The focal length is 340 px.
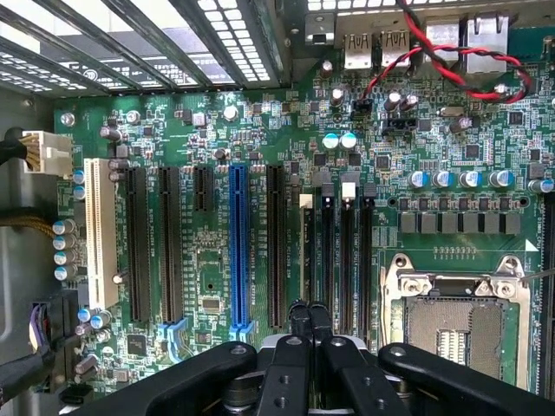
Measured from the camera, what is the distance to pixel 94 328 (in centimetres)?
20.2

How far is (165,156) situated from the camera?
198 millimetres

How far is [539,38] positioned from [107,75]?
0.701 ft

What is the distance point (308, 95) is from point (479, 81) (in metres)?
0.084

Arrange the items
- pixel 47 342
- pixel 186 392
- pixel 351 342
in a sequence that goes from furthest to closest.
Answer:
pixel 47 342 → pixel 351 342 → pixel 186 392

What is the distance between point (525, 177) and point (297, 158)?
11.9cm

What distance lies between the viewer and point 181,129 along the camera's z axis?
7.74 inches

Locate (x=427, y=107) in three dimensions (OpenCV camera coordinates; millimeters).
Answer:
(80, -56, 179)

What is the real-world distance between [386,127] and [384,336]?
0.113m

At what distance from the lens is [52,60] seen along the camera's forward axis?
149 millimetres

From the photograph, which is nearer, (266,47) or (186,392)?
(186,392)

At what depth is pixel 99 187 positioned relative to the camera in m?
0.189

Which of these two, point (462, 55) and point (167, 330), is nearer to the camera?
point (462, 55)

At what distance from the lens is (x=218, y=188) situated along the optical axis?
0.196m

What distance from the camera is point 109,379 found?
0.692 feet

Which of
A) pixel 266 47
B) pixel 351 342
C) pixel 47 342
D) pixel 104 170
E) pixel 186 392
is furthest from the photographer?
pixel 104 170

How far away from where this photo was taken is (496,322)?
0.590 ft

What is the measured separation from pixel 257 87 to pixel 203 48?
0.051 metres

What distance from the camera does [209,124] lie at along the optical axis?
0.194 m

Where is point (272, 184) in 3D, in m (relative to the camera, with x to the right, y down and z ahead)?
(-0.002, -0.015, 0.183)

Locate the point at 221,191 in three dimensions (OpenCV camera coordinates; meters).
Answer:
(-0.032, -0.011, 0.196)

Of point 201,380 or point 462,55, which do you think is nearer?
point 201,380

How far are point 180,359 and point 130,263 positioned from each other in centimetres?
6.2
